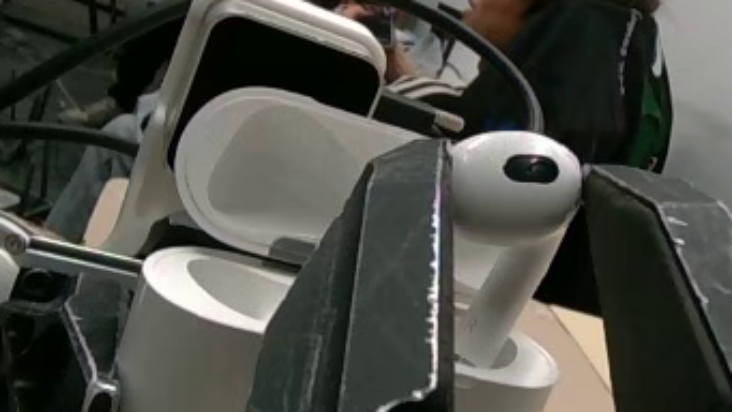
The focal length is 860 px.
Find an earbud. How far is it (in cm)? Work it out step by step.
Pixel: (518, 183)
Edges: (516, 131), (516, 243)
Apparent span = 243 - 131 = 112 px
Physical span ~ 1.4 cm
Depth = focal length * physical span / apparent span = 860 * 1.4 / 112 = 10.8 cm
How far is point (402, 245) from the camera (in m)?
0.072
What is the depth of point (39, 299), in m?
0.227
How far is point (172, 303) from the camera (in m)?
0.145
